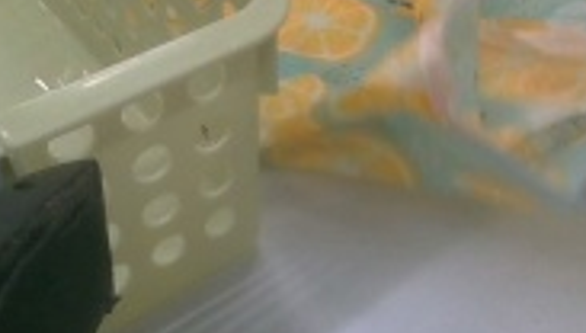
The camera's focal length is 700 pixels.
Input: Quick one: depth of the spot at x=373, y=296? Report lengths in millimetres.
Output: Looks like 192 millimetres.
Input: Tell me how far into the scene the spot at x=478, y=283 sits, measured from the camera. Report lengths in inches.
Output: That's 7.6 inches.
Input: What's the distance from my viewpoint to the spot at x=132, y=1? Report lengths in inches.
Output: I'd estimate 8.4 inches.
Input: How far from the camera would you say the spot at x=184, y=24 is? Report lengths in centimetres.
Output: It's 18.8 centimetres away.
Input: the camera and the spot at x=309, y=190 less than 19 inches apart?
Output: yes
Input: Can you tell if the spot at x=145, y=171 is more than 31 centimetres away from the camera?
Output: no
